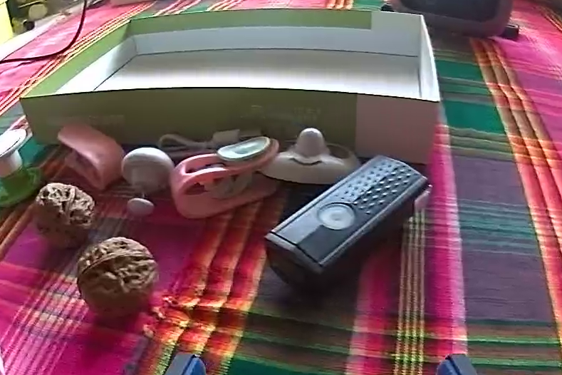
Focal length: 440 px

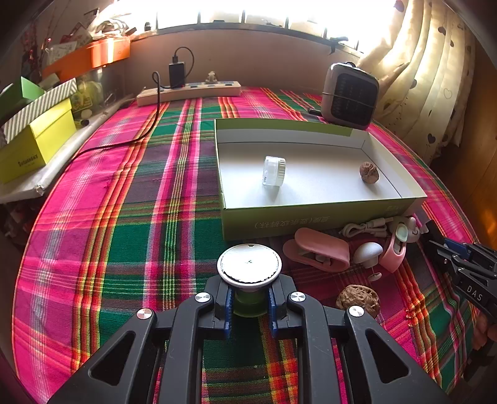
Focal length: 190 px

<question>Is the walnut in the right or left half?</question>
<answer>right</answer>
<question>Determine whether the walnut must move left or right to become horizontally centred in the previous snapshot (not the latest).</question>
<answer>right</answer>
